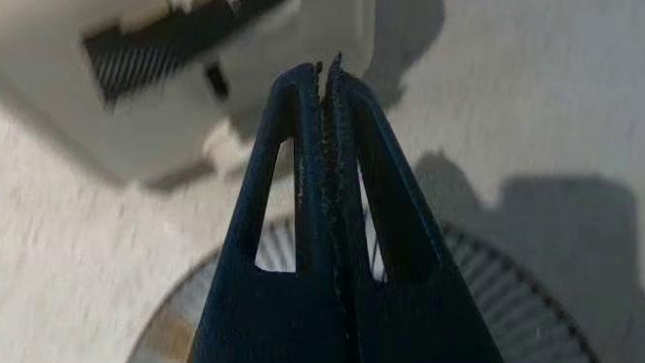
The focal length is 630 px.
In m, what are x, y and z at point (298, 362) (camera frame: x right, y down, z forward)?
(-0.003, 0.021, 0.075)

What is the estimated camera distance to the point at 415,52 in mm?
305

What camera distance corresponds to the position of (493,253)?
0.829 ft

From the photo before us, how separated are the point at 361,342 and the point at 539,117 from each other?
0.799 feet

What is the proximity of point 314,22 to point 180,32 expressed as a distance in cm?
5.7

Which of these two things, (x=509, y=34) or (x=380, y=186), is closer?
(x=380, y=186)

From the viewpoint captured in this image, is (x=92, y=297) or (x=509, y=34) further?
(x=509, y=34)

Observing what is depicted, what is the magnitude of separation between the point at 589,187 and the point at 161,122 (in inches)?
7.49

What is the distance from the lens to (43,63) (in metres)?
0.15

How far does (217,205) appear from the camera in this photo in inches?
11.34

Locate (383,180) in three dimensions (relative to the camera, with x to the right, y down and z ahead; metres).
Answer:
(0.009, 0.000, 0.102)

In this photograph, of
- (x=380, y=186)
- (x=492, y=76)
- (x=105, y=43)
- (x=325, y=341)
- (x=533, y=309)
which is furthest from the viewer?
(x=492, y=76)

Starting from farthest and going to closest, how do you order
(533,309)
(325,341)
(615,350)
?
(615,350), (533,309), (325,341)

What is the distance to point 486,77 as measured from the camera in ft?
0.99

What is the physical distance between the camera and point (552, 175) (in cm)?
29.0

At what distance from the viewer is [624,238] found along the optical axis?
284 millimetres

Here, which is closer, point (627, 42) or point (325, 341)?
point (325, 341)

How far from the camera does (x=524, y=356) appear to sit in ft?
0.83

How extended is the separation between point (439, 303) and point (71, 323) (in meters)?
0.23

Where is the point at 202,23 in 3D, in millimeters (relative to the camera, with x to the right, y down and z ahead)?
(-29, -38, 145)

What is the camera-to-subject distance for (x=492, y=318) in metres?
0.26

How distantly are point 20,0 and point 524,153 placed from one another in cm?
22.6

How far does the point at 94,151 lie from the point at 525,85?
19.8 centimetres
